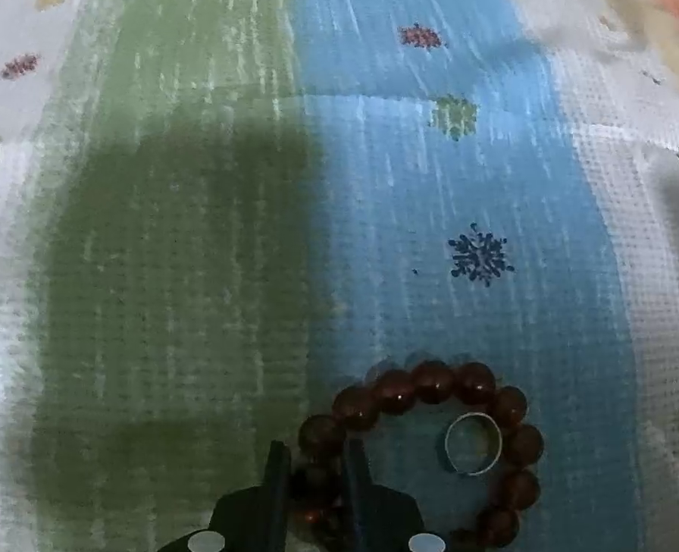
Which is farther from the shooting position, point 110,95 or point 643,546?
point 110,95

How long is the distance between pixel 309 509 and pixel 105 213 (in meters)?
0.113

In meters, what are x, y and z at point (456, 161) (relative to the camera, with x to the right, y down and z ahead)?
(0.044, -0.044, 0.169)

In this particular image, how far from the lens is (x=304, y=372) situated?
0.131m

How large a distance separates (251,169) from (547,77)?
5.89 inches

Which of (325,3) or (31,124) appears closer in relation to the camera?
(31,124)

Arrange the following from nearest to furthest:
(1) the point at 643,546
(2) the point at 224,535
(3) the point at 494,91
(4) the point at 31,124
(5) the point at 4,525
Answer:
1. (2) the point at 224,535
2. (5) the point at 4,525
3. (1) the point at 643,546
4. (4) the point at 31,124
5. (3) the point at 494,91

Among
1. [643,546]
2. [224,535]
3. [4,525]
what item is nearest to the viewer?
[224,535]

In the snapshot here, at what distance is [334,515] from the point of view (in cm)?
11.2

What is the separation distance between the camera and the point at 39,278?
0.128m

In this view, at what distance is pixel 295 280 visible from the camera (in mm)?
141

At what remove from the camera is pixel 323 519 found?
112mm

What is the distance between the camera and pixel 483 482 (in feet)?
0.414

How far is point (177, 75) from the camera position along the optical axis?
0.170 m

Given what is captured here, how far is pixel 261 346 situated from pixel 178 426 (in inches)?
1.31

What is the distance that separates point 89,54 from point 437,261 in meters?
0.174

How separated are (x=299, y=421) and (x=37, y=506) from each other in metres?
0.083

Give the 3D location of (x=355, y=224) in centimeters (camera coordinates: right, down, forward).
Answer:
(0.5, -1.7, 15.2)

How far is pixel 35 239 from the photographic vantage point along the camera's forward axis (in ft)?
0.436

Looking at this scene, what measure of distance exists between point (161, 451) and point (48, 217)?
8.9cm

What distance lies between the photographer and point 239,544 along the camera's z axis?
0.070 metres

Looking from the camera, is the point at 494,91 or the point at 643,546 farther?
the point at 494,91

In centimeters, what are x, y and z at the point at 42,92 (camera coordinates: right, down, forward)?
(-12.5, -8.5, 16.0)
